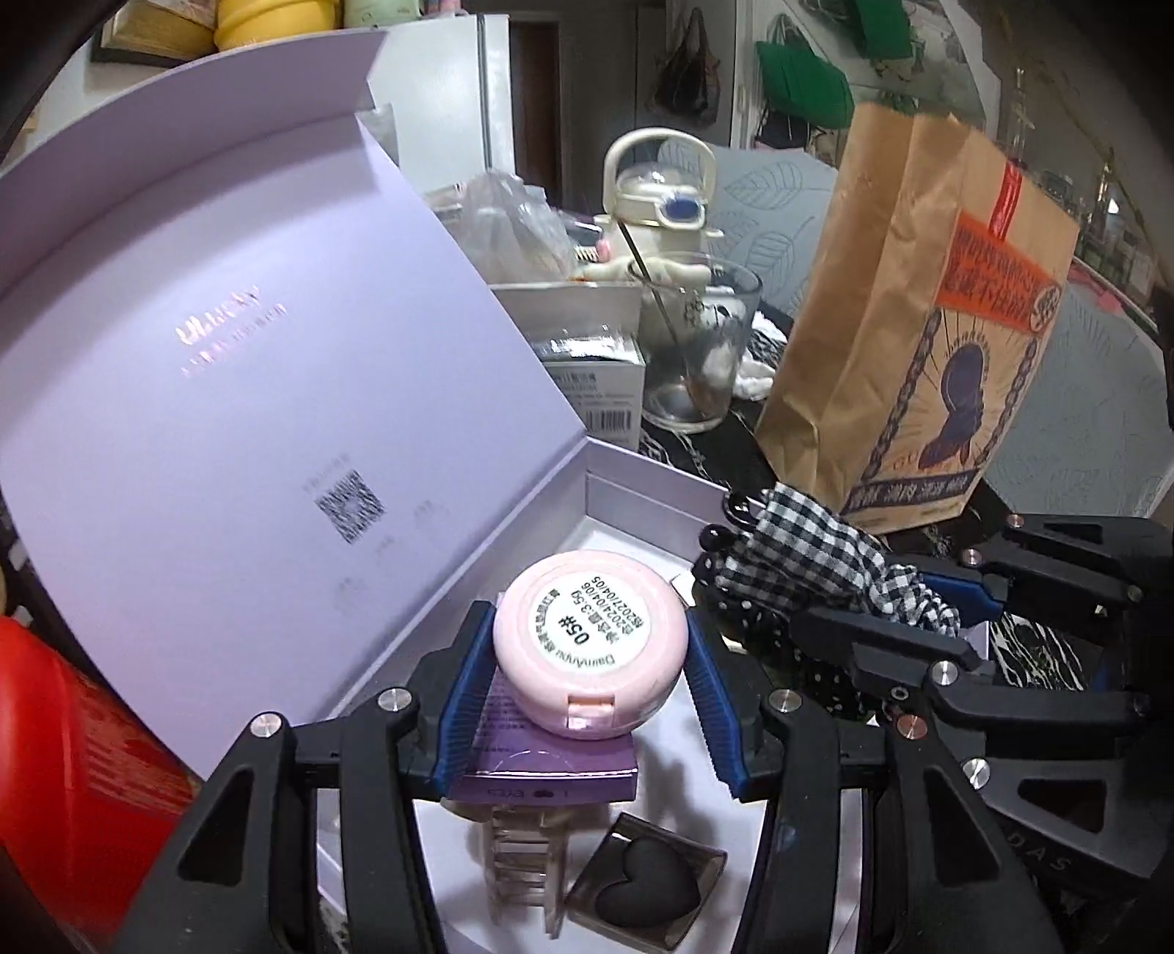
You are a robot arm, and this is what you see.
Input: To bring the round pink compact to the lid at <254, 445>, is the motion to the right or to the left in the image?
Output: left
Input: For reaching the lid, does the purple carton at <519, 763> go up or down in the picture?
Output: up
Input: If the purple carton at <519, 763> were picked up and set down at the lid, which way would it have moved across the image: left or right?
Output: left
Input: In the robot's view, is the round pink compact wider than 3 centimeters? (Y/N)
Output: Y
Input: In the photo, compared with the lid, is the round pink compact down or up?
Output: down
